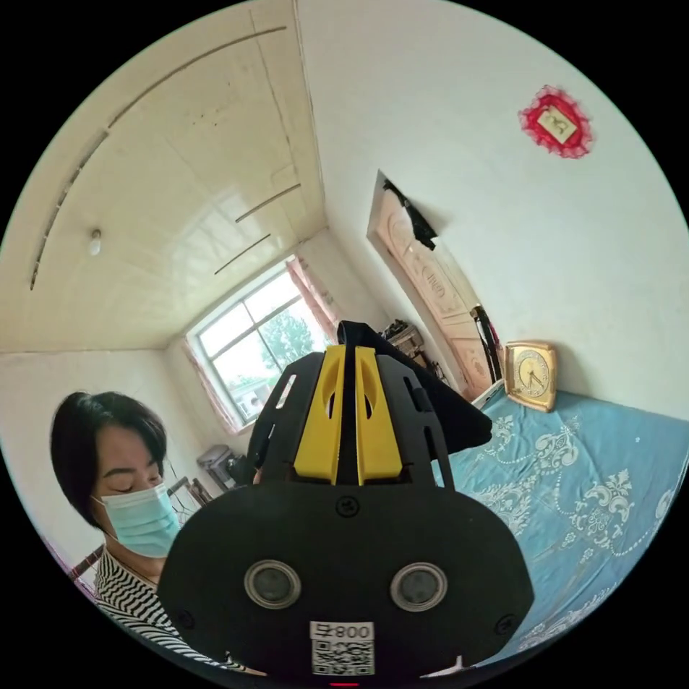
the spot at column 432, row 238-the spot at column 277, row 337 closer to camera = the spot at column 432, row 238
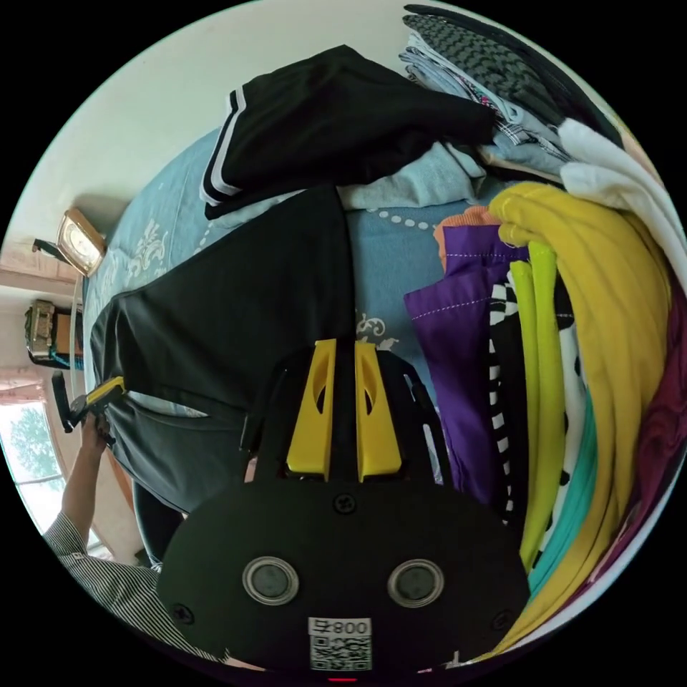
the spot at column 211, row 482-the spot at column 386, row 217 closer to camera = the spot at column 386, row 217
